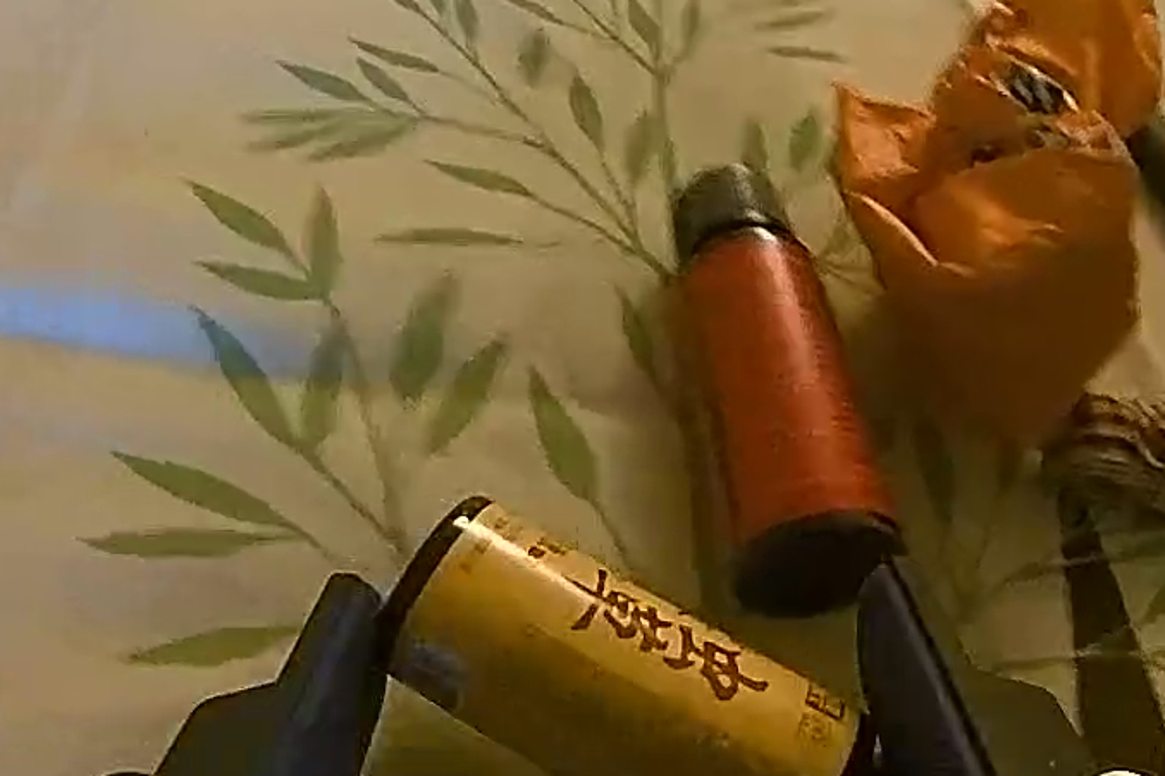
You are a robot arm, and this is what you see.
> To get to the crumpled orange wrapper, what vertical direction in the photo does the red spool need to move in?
up
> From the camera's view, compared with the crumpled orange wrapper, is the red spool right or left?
left
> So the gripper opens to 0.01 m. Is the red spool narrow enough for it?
nope
